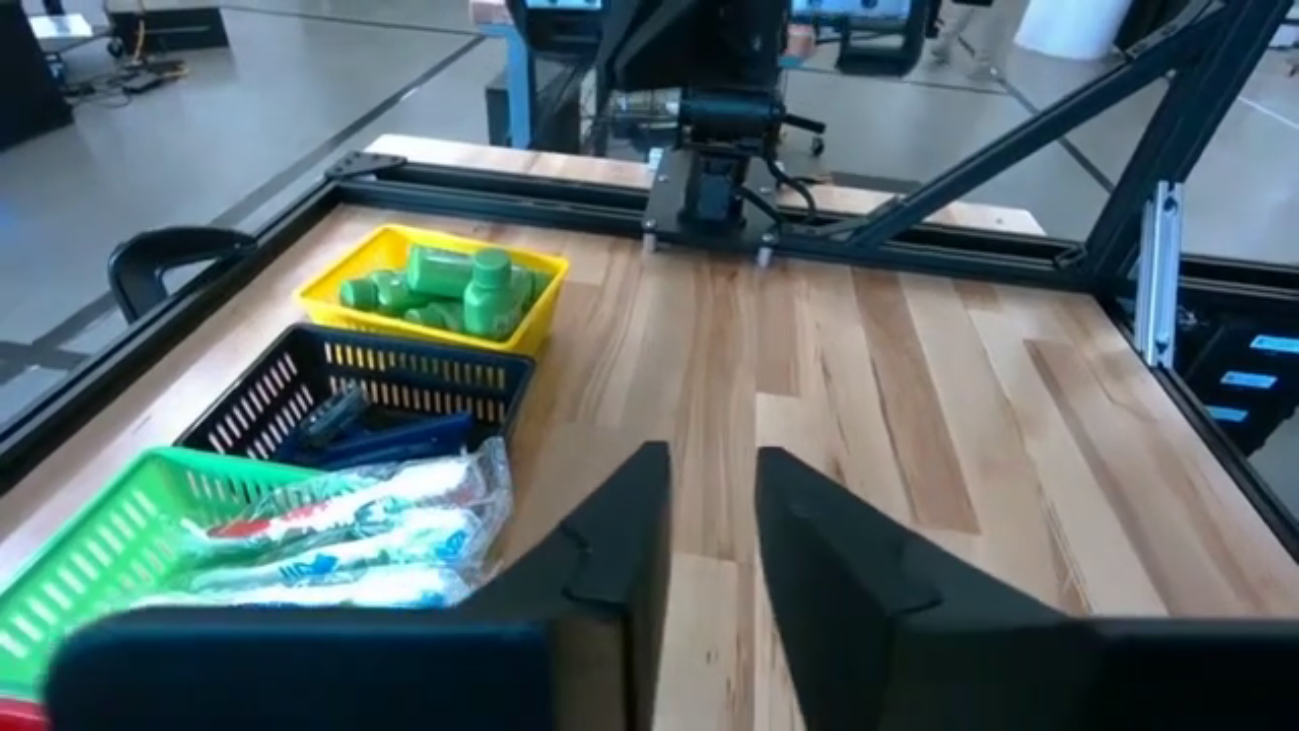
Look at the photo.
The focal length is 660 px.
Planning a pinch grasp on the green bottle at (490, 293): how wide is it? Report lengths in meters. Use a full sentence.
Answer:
The green bottle at (490, 293) is roughly 0.030 m across.
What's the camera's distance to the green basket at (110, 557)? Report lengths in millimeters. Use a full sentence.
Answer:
Relative to the camera, the green basket at (110, 557) sits at a depth of 289 mm.
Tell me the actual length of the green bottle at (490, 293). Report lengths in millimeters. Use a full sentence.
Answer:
The estimate for the length of the green bottle at (490, 293) is 53 mm.
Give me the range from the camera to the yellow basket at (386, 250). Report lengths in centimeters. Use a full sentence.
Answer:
The distance from the camera to the yellow basket at (386, 250) is 49.1 cm.
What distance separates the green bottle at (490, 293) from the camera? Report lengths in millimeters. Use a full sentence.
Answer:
From where the picture was taken, the green bottle at (490, 293) is about 400 mm away.
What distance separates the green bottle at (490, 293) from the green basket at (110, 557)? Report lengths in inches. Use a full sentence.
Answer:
The real-world distance between the green bottle at (490, 293) and the green basket at (110, 557) is approximately 8.7 in.
